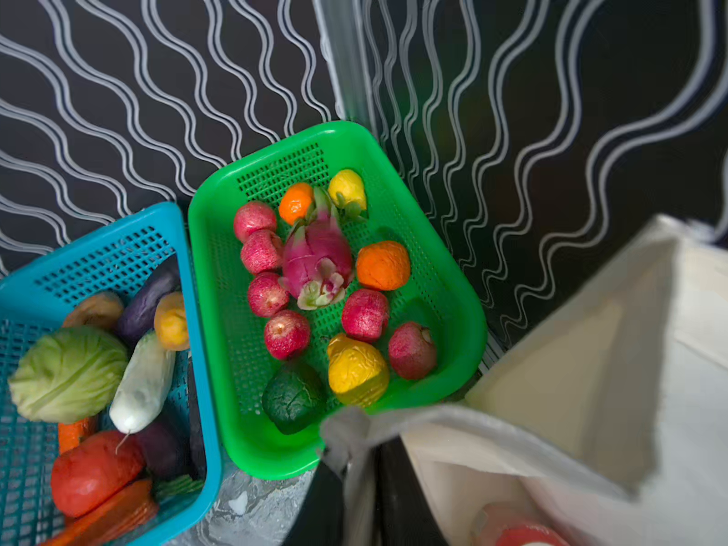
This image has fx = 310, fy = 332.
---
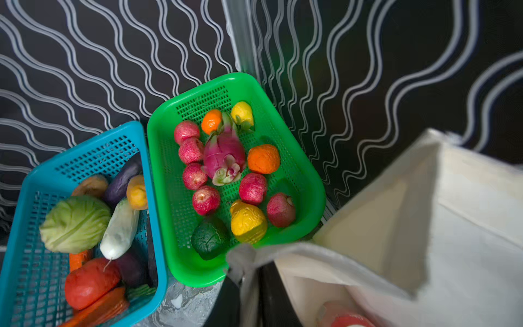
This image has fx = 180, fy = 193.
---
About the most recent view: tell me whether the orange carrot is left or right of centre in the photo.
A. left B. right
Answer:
A. left
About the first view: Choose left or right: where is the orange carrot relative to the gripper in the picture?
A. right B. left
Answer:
B. left
